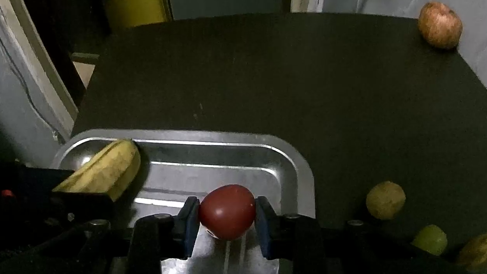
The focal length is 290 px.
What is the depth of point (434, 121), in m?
0.235
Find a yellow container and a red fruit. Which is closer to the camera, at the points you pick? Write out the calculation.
Yellow container: at (129, 7), depth ≈ 141.4 cm
Red fruit: at (226, 213), depth ≈ 13.8 cm
Depths: 13.8 < 141.4
Closer to the camera: red fruit
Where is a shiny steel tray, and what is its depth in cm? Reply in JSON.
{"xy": [181, 163], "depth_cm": 22.4}
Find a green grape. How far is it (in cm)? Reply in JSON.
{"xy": [430, 239], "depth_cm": 14.8}
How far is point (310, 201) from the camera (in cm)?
18.3
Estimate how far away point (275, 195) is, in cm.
20.3
